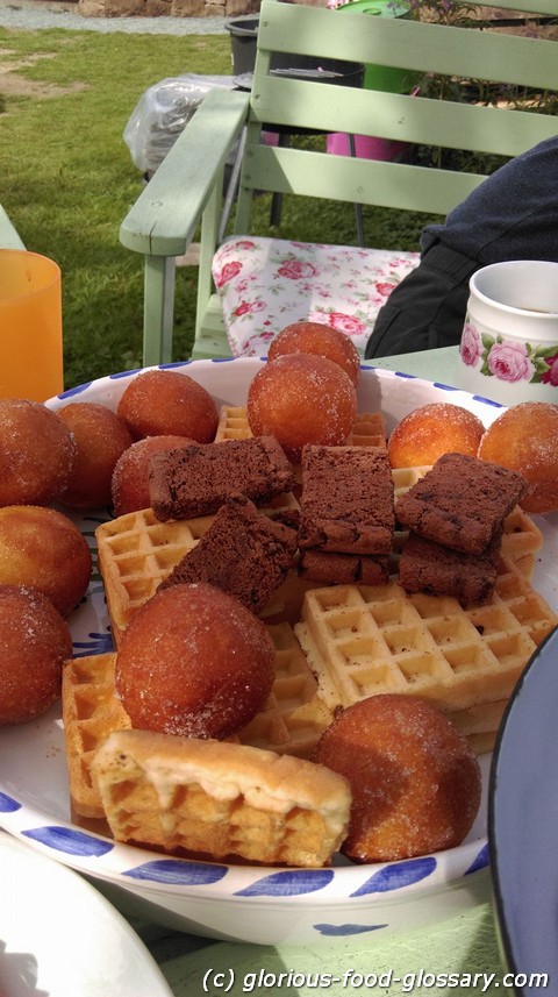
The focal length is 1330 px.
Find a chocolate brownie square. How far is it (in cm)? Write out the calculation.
Position in the image: (216, 476)
Endpoints: (149, 489), (288, 462)
Size in the image = √((288 - 149)² + (489 - 462)²) = 142 px
Actual size ≈ 6.5 cm
Depth = focal length · actual size / size in the image = 1330 · 6.5 / 142 = 60.9 cm
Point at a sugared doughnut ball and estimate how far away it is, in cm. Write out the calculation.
Position in the image: (402, 777)
Endpoints: (366, 699), (436, 850)
Size in the image = √((436 - 366)² + (850 - 699)²) = 166 px
Actual size ≈ 6.3 cm
Depth = focal length · actual size / size in the image = 1330 · 6.3 / 166 = 50.5 cm
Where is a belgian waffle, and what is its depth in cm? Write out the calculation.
Position in the image: (108, 714)
Endpoints: (64, 731), (317, 698)
Size in the image = √((317 - 64)² + (731 - 698)²) = 255 px
Actual size ≈ 10.7 cm
Depth = focal length · actual size / size in the image = 1330 · 10.7 / 255 = 55.8 cm
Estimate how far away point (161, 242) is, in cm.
83.4
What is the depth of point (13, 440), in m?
0.603
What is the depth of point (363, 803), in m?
0.502
